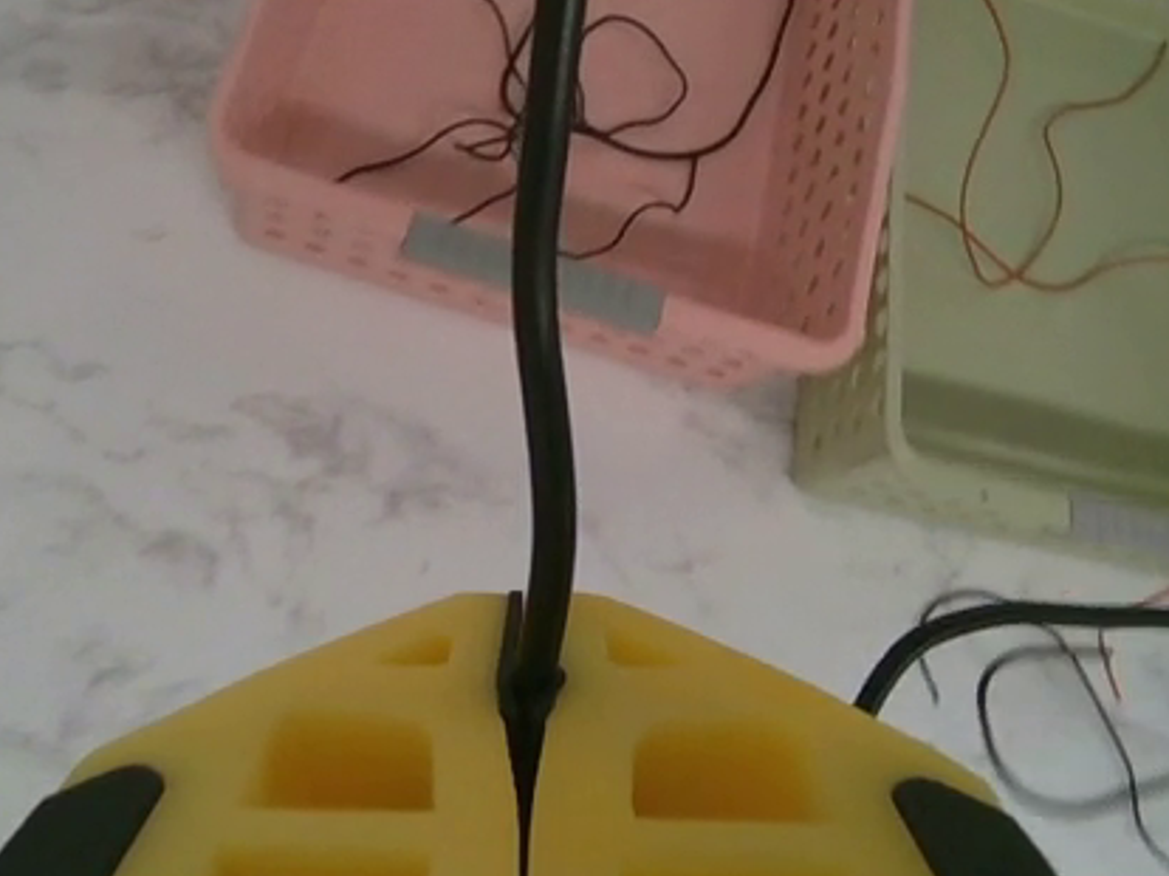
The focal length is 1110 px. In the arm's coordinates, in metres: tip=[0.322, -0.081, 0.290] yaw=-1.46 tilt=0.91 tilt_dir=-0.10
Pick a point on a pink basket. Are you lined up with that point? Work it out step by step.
Pink basket: at (368, 49)
Spot straight below the gripper: (296, 720)
Error right in the picture ≈ 0.005 m
Error up in the picture ≈ 0.243 m
Picture right, in the arm's axes = (cos(yaw), sin(yaw)) = (cos(-1.46), sin(-1.46)) = (0.111, -0.994)
Picture up, in the arm's axes = (-sin(yaw), cos(yaw)) = (0.994, 0.111)
Move = error right × picture right + error up × picture up = 0.005 × (0.111, -0.994) + 0.243 × (0.994, 0.111) = (0.242, 0.022) m
Target = tip + move = (0.322, -0.081) + (0.242, 0.022) = (0.564, -0.059) m
Length of the move = √(0.242² + 0.022²) = 0.243 m
Lined up (within 0.02 m)? 0.243 ≥ 0.02, so no
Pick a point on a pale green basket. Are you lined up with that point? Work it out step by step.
Pale green basket: at (1020, 416)
Spot straight below the gripper: (296, 720)
Error right in the picture ≈ 0.277 m
Error up in the picture ≈ 0.122 m
Picture right, in the arm's axes = (cos(yaw), sin(yaw)) = (cos(-1.46), sin(-1.46)) = (0.111, -0.994)
Picture up, in the arm's axes = (-sin(yaw), cos(yaw)) = (0.994, 0.111)
Move = error right × picture right + error up × picture up = 0.277 × (0.111, -0.994) + 0.122 × (0.994, 0.111) = (0.152, -0.262) m
Target = tip + move = (0.322, -0.081) + (0.152, -0.262) = (0.474, -0.343) m
Length of the move = √(0.152² + (-0.262)²) = 0.303 m
Lined up (within 0.02 m)? 0.303 ≥ 0.02, so no
